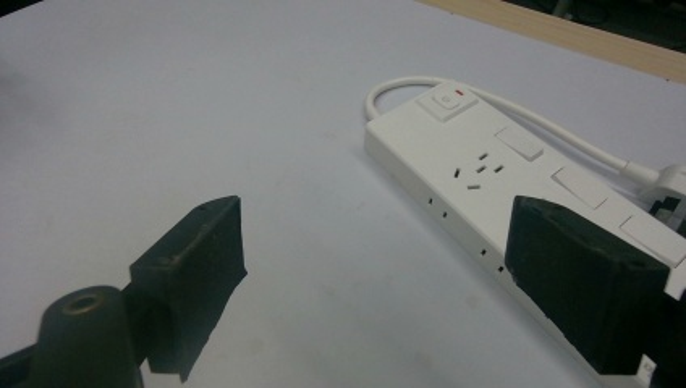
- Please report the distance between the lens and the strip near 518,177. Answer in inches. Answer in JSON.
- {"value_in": 8.5}
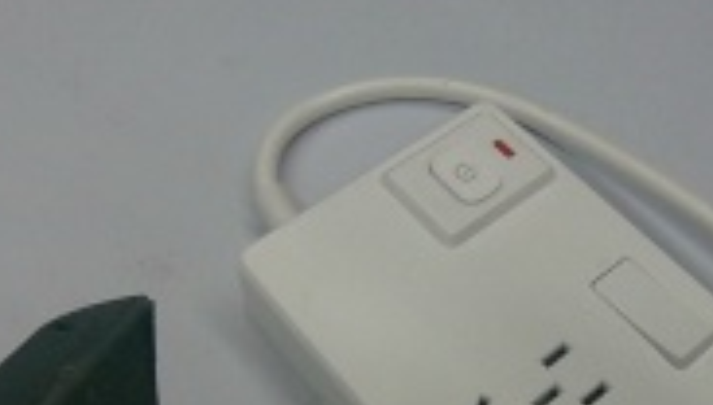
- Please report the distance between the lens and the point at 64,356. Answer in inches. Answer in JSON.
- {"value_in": 3.2}
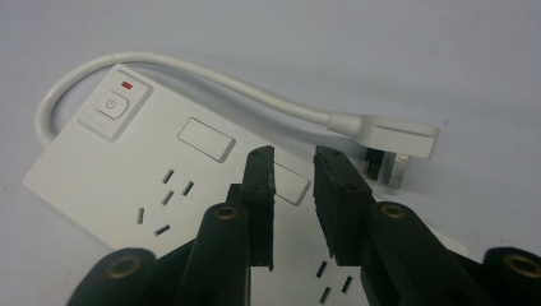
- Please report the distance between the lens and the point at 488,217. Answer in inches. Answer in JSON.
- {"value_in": 5.9}
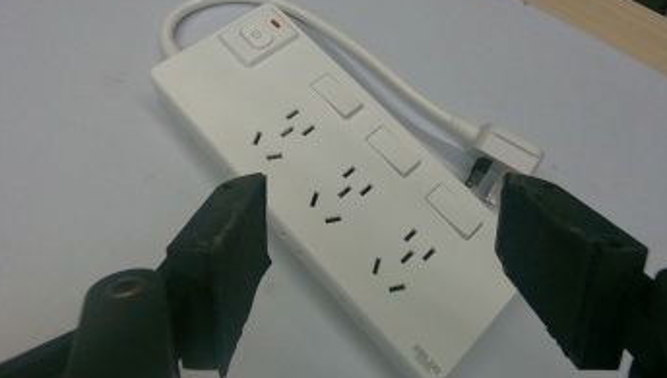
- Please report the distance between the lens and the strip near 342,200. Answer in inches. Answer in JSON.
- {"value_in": 8.2}
